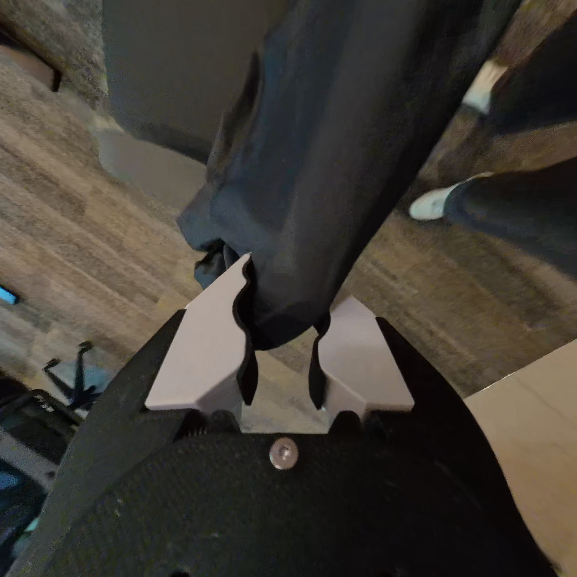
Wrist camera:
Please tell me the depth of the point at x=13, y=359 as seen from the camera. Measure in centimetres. ~180.1 cm
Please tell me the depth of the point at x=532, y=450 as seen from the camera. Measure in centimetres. ~142.8 cm
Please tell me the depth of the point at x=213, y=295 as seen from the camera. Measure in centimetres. ~10.3 cm
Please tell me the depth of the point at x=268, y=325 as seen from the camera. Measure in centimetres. ~10.4 cm
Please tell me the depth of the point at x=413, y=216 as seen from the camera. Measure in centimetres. ~95.6 cm
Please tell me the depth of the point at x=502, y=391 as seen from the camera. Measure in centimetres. ~128.4 cm
